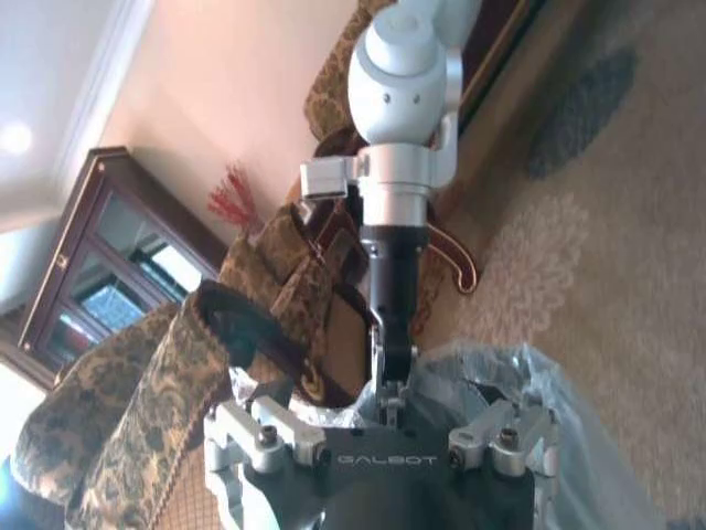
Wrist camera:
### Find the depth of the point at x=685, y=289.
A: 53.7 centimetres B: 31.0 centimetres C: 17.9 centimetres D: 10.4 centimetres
A: 53.7 centimetres

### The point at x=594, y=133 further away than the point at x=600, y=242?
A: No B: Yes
B: Yes

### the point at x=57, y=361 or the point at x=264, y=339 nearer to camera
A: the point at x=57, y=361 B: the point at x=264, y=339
B: the point at x=264, y=339

